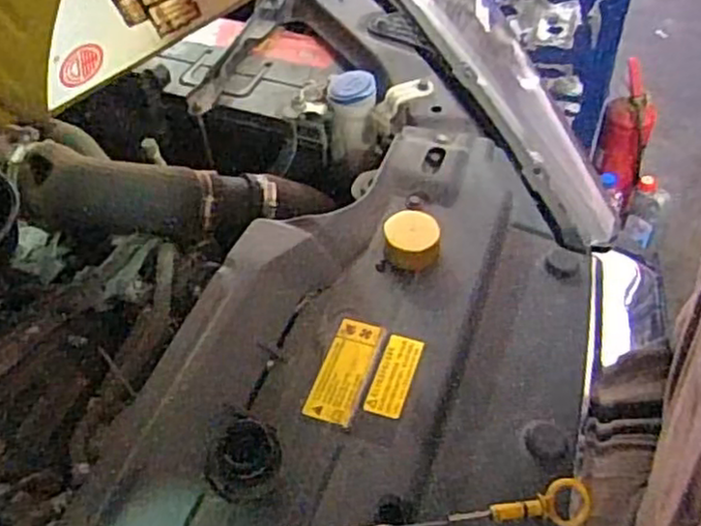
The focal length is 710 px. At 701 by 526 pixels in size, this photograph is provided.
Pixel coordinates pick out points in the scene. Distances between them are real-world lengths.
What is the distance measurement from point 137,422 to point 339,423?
0.452 ft

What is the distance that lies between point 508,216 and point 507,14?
1202 mm

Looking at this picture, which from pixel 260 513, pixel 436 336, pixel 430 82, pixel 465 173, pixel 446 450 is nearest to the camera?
pixel 260 513

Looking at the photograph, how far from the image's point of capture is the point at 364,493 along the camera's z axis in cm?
46.4

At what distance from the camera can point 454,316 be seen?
1.847 ft

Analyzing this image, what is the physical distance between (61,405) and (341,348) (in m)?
0.267

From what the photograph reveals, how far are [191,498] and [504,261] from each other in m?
0.323

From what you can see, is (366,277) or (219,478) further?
(366,277)

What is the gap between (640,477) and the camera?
539 mm

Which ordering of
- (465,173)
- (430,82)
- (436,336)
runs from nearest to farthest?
(436,336)
(465,173)
(430,82)

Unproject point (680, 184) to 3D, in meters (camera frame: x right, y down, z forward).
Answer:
(1.077, -0.257, 2.307)

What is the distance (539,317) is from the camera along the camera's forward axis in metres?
0.584

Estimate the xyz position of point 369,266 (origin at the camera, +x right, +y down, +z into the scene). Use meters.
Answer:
(0.016, 0.003, 0.590)

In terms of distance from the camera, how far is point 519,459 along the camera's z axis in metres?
0.502

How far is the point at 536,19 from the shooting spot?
1676 millimetres

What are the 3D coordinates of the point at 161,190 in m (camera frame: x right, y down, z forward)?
(-0.183, -0.070, 0.684)

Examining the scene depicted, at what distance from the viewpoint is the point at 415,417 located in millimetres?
506

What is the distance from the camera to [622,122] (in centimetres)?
191.4

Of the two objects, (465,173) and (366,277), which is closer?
(366,277)

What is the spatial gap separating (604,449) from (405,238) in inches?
9.29

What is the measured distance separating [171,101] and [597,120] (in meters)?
1.364

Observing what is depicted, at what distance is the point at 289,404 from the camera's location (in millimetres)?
504

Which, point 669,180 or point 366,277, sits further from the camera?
point 669,180
